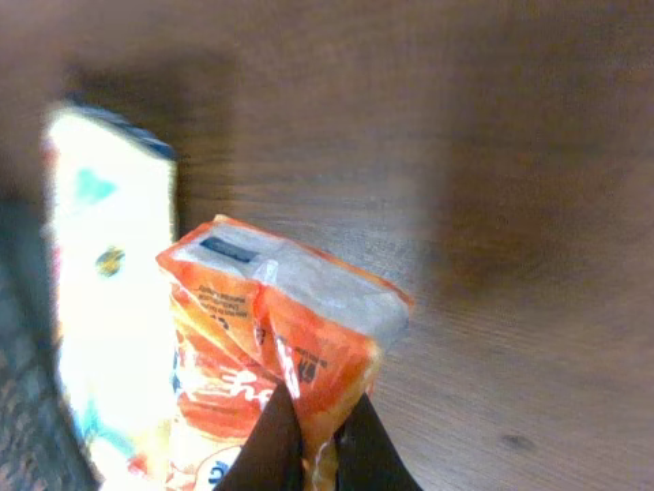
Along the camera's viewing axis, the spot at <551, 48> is 3.2 in out.
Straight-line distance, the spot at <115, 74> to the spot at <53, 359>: 13.4 in.
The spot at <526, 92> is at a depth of 3.4 in.
